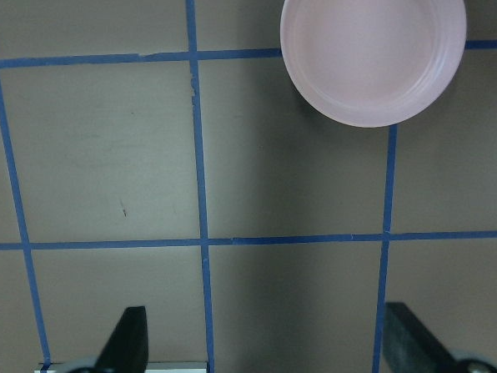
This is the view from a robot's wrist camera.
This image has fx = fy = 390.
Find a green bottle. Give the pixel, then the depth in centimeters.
no green bottle in view
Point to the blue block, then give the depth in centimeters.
blue block not visible
